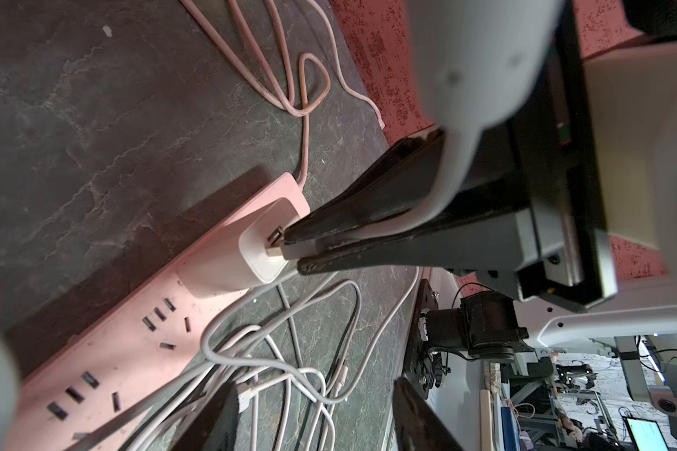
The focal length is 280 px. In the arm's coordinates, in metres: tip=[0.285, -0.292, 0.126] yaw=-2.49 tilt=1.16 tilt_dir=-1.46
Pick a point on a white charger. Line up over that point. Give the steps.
White charger: pixel (230, 265)
Where the gripper would land: (180, 385)
Offset right in the image ≈ -0.016 m (measured in the arm's xy plane; from this camera angle, the point appears right of the landing spot)
Offset up in the image ≈ 0.048 m
Image right, in the arm's axes = (cos(yaw), sin(yaw)) = (cos(-2.49), sin(-2.49)) = (-0.795, -0.606)
Image up, in the arm's axes = (-sin(yaw), cos(yaw)) = (0.606, -0.795)
Move = offset right × image right + offset up × image up = -0.016 × (-0.795, -0.606) + 0.048 × (0.606, -0.795) = (0.042, -0.028) m
Goal = tip + move = (0.285, -0.292) + (0.042, -0.028) = (0.327, -0.320) m
Distance to move = √(0.042² + (-0.028)²) = 0.050 m
Lined up to begin with (within 0.02 m)? 0.050 ≥ 0.02, so no
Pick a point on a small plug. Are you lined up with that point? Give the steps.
Small plug: pixel (273, 249)
Where the gripper would land: (180, 385)
Offset right in the image ≈ -0.003 m
Offset up in the image ≈ 0.055 m
Image right, in the arm's axes = (cos(yaw), sin(yaw)) = (cos(-2.49), sin(-2.49)) = (-0.795, -0.606)
Image up, in the arm's axes = (-sin(yaw), cos(yaw)) = (0.606, -0.795)
Move = offset right × image right + offset up × image up = -0.003 × (-0.795, -0.606) + 0.055 × (0.606, -0.795) = (0.036, -0.042) m
Goal = tip + move = (0.285, -0.292) + (0.036, -0.042) = (0.321, -0.334) m
Distance to move = √(0.036² + (-0.042)²) = 0.055 m
Lined up (within 0.02 m)? 0.055 ≥ 0.02, so no
